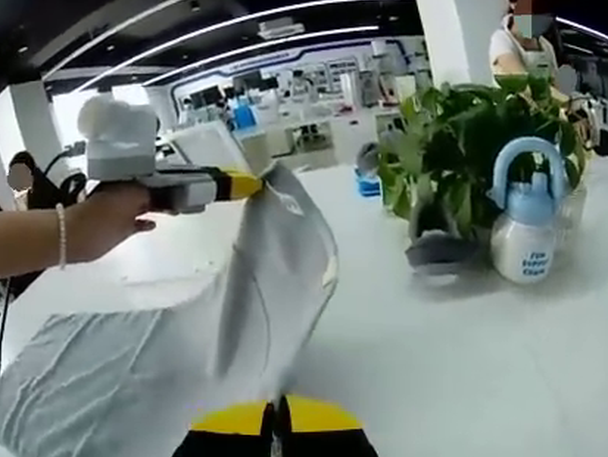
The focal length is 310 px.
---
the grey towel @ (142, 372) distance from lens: 0.36m
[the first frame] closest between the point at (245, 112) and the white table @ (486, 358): The white table @ (486, 358)
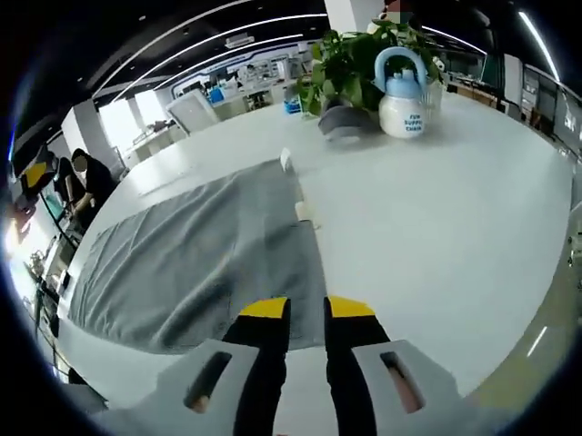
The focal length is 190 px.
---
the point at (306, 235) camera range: 0.22m
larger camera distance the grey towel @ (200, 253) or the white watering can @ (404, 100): The white watering can
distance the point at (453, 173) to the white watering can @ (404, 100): 0.17m
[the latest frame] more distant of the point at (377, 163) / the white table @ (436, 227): The point at (377, 163)
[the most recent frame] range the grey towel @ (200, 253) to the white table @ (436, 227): 0.30m
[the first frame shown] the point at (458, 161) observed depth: 0.43m
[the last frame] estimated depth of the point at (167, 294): 0.19m
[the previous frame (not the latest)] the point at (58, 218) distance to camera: 0.20m
